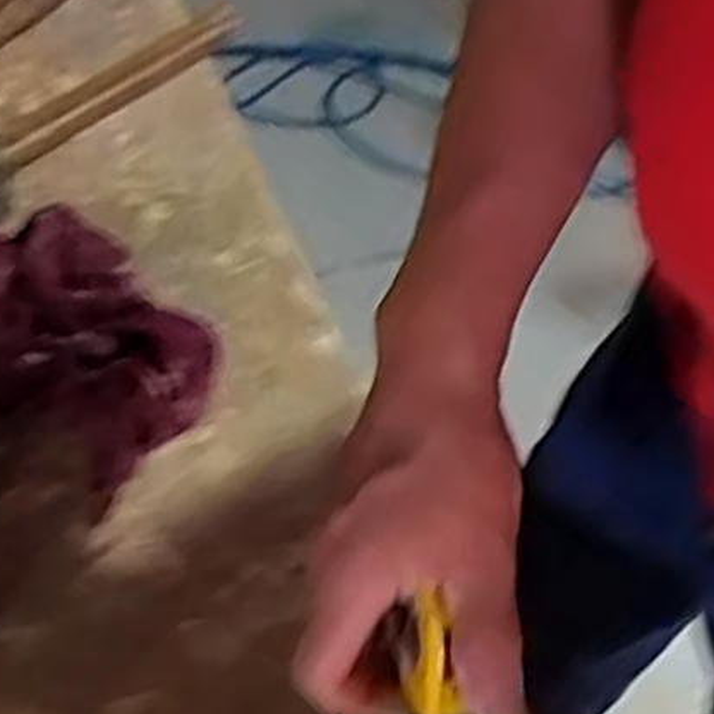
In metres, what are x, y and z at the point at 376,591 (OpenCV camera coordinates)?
(0.007, 0.089, 0.415)

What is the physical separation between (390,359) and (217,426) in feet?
1.024

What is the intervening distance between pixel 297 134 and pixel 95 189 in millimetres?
1488

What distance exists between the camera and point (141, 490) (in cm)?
69.1

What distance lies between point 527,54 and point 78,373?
392mm

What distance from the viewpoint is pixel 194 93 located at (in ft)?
3.264

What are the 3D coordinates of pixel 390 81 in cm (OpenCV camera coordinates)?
(7.3, -63.2, 249.0)

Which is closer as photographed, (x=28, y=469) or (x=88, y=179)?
(x=28, y=469)

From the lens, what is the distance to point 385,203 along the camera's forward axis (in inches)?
93.08

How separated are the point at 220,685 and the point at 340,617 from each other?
22.8 centimetres

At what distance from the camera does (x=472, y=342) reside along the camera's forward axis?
427mm

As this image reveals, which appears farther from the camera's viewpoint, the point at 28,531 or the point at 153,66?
the point at 153,66

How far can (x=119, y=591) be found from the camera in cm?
65.3

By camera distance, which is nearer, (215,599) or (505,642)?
(505,642)

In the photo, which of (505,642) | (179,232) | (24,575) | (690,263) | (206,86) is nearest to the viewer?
(690,263)

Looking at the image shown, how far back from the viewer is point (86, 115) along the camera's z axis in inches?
38.45

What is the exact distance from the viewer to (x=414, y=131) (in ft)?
8.104

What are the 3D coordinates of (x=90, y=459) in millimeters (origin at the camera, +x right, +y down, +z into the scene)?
(-175, 67, 696)

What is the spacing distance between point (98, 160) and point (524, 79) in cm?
57.8

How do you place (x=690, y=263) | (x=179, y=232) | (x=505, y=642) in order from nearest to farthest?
(x=690, y=263)
(x=505, y=642)
(x=179, y=232)

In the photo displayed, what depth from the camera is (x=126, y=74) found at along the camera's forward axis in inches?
38.77

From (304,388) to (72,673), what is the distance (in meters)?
0.255

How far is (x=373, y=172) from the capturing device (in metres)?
2.384
